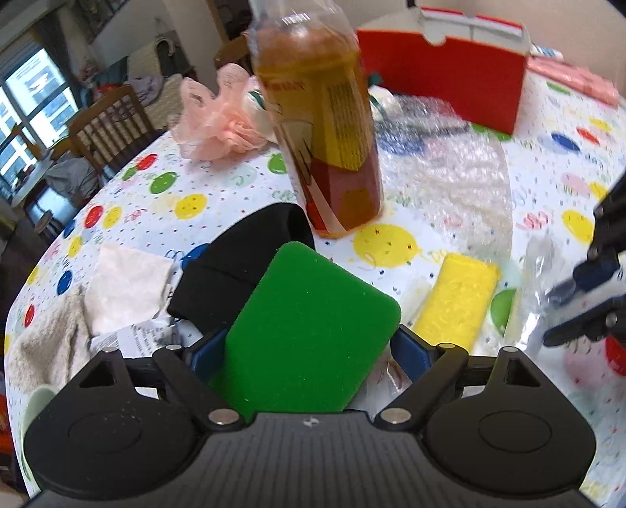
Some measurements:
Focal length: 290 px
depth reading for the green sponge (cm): 13
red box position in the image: column 442, row 74
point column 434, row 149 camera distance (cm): 27
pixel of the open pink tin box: Can't see any open pink tin box.
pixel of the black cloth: column 243, row 250
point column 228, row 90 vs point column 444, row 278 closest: point column 444, row 278
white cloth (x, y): column 125, row 285
